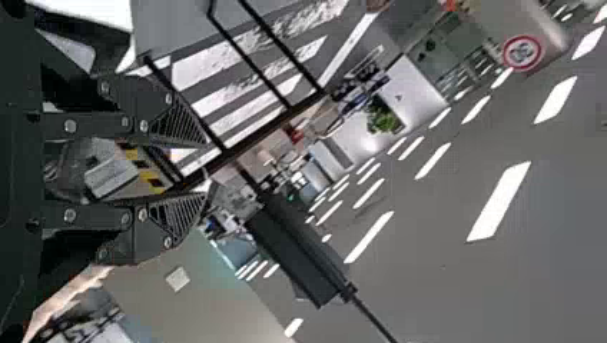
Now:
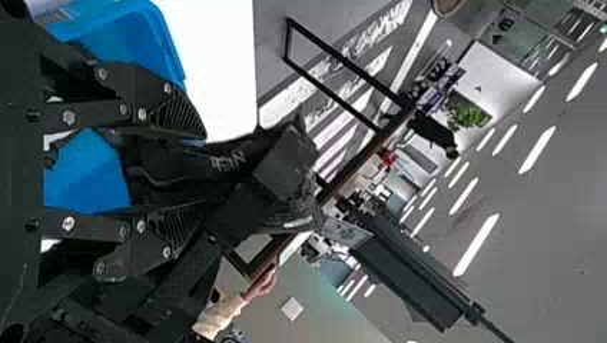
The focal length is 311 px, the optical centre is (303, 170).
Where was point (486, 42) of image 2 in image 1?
[412, 57]
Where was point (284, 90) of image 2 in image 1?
[204, 51]
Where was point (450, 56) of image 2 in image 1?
[380, 62]
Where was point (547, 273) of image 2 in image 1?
[419, 265]
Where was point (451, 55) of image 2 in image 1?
[381, 61]
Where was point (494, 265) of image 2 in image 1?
[381, 255]
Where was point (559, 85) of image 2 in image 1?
[460, 109]
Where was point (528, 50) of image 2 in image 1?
[443, 74]
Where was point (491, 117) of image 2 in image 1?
[405, 127]
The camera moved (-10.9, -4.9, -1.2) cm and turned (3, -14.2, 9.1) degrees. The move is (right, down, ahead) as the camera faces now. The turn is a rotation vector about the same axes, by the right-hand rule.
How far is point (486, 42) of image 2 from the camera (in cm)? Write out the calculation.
Same point in image 1: (412, 57)
Lens distortion: small
Without the rotation = (412, 57) rotated by (-3, 14.2, -9.1) degrees = (484, 39)
Disparity in y = 39 - 42 = -3 px, too small to triangulate
Depth ≈ 864.6 cm
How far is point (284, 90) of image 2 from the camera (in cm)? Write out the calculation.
Same point in image 1: (204, 51)
Lens distortion: small
Without the rotation = (204, 51) rotated by (-3, 14.2, -9.1) degrees = (270, 85)
Disparity in x = 270 - 284 = -14 px
Pixels from centre = 270 - 303 = -33 px
Depth = (focal length × move right - pixels from centre × move ahead) / disparity = (311 × (-10.9) - (-33) × (-1.2)) / (-14) = (-3389.9 - 39.6) / (-14) = -3429.5 / (-14) = 245.0 cm
